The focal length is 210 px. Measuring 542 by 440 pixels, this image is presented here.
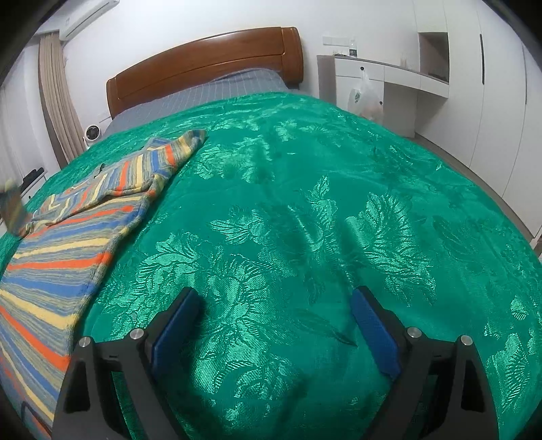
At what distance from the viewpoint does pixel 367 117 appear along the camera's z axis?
128.7cm

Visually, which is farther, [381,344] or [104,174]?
[104,174]

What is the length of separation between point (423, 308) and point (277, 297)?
7.8cm

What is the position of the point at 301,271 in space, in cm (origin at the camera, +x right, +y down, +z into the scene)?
(1.6, 2.2, 11.3)

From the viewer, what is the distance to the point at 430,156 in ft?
0.656

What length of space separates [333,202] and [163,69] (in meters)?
2.017

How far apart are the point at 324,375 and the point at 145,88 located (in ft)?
7.064

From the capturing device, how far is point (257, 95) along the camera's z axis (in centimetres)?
74.6

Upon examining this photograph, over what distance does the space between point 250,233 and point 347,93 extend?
1580mm

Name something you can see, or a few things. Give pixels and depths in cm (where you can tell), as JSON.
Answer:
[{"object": "headboard", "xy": [203, 64], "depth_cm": 124.4}, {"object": "striped sweater", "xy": [64, 257]}, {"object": "plastic bag", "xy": [364, 96], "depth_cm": 117.8}, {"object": "bedspread", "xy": [305, 210], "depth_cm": 15.0}, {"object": "white cabinet", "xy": [379, 85], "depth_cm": 114.2}]

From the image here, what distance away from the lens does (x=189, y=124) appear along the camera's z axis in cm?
47.7

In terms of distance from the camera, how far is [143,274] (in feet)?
0.388

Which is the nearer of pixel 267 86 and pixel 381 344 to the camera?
pixel 381 344

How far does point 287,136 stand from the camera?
272 mm

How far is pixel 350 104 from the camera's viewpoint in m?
1.238

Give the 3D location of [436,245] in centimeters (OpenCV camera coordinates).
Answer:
(10.5, 0.8, 10.4)

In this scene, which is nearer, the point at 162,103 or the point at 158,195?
the point at 158,195

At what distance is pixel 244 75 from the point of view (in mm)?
1221
